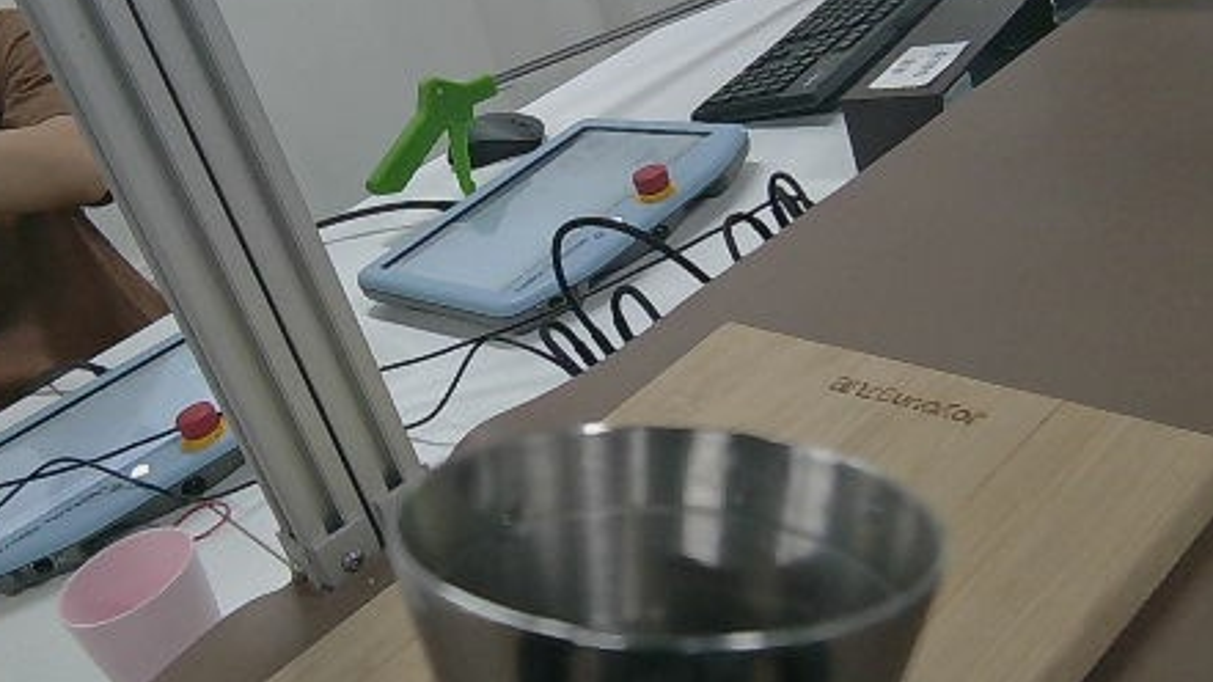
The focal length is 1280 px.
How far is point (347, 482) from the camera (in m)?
0.54
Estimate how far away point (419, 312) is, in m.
1.03
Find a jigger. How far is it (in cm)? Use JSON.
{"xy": [672, 617], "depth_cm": 11.9}
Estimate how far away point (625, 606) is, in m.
0.12
